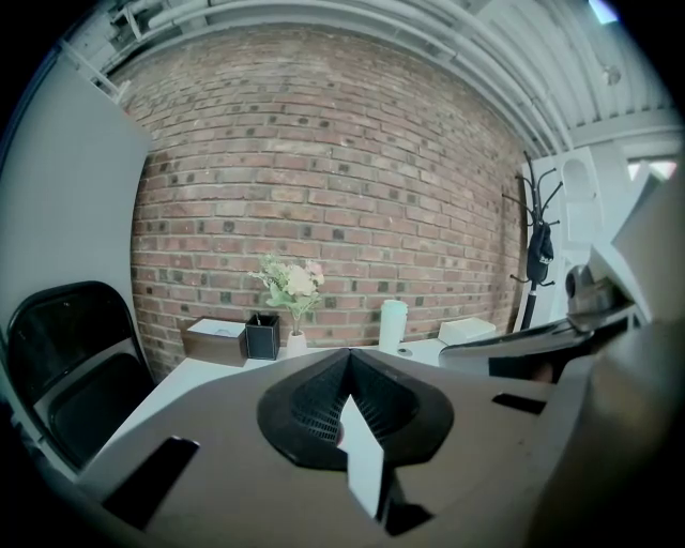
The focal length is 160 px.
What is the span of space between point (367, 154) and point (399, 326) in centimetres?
62.3

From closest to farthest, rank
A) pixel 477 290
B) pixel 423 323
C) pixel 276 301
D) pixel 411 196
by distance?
pixel 276 301
pixel 411 196
pixel 423 323
pixel 477 290

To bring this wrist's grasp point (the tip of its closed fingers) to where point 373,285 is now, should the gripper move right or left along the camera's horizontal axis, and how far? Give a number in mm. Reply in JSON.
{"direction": "right", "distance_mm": 94}

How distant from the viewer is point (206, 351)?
352 millimetres

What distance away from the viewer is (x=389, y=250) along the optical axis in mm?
578

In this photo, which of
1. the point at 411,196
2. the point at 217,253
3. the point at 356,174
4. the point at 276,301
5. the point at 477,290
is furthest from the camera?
the point at 477,290

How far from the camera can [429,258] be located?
62.5cm

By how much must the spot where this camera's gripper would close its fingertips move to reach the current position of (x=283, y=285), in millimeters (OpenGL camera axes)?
(-156, 22, -262)

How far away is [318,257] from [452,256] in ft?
1.930

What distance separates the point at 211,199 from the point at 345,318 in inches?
24.43

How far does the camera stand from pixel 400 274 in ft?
1.972

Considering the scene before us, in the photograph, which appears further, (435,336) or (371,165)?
(435,336)

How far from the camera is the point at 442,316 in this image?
2.232ft

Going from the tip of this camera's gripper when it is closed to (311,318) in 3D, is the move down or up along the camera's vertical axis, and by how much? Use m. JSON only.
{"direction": "down", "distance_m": 0.107}

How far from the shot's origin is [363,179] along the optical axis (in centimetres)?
52.5

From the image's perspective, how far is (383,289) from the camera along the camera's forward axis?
1.941 ft

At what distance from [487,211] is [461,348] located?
984mm

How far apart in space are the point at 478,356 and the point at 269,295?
538 mm

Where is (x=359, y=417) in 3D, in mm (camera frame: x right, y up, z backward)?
(30, -318, -281)

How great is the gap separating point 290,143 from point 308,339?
0.692 metres

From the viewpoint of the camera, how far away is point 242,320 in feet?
1.600

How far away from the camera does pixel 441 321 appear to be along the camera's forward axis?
681 millimetres

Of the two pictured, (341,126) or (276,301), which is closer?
(276,301)

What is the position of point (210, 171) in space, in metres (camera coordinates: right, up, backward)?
(-0.459, 0.343, -0.403)

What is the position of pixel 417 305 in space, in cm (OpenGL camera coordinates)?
(30.5, -14.0, -63.7)

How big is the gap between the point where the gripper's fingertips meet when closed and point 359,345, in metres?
0.539
